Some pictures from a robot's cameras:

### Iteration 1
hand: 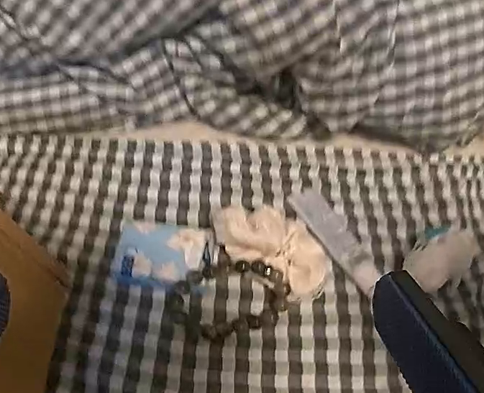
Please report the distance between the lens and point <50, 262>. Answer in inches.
Point <50, 262> sits about 10.1in away.

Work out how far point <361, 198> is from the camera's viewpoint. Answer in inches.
Depth: 16.1in.

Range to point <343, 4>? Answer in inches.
It's about 13.6in away.

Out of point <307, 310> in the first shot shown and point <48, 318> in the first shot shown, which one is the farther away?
Point <307, 310> in the first shot shown, by depth.


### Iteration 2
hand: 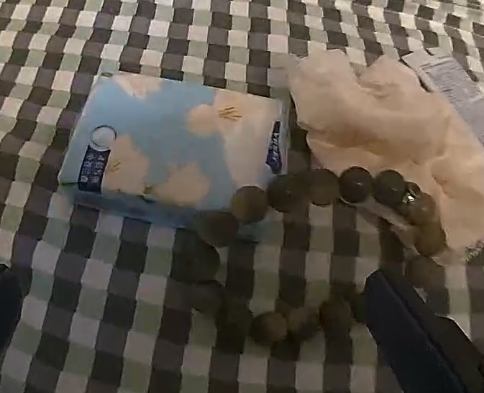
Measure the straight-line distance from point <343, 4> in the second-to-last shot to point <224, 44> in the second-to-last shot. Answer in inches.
My estimate is 4.7in.

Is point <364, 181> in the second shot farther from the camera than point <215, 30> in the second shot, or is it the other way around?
Point <215, 30> in the second shot is deeper.

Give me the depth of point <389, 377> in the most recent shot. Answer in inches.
Point <389, 377> in the most recent shot sits about 5.5in away.

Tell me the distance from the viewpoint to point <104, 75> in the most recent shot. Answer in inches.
It's 6.2in away.

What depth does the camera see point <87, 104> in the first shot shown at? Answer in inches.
16.5in or so.

